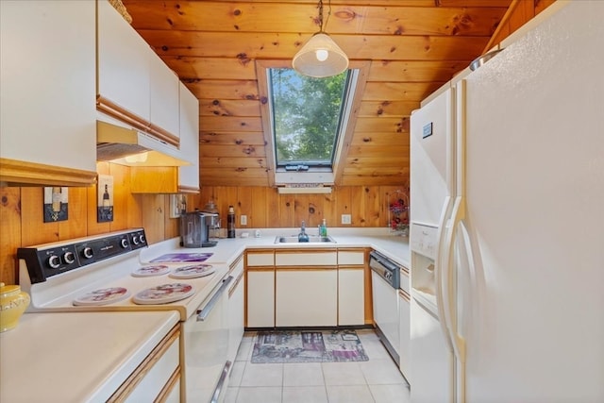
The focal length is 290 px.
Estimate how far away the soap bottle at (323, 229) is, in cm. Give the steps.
Endpoints: (322, 219), (323, 238)
Actual size: about 20.3 cm
Size in pixels = sqrt((323 - 322)^2 + (238 - 219)^2) = 19 px
Depth = focal length * actual size / size in pixels = 290 * 20.3 / 19 = 309.8 cm
